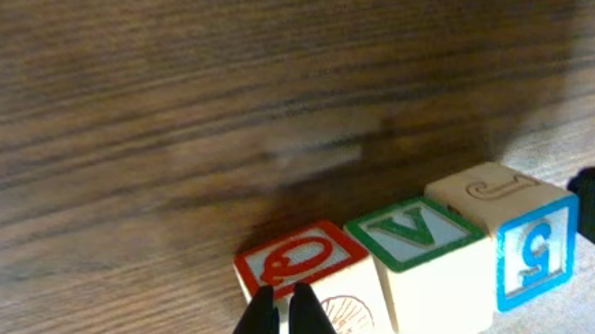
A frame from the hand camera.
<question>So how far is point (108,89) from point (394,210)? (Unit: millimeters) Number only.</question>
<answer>87</answer>
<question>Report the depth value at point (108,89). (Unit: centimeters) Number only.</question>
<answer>10.1</answer>
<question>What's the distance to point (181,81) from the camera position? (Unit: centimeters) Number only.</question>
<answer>10.7</answer>
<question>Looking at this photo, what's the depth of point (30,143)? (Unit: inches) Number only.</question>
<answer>3.9</answer>
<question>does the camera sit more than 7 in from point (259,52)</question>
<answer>nope</answer>
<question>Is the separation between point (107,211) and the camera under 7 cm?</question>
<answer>nope</answer>
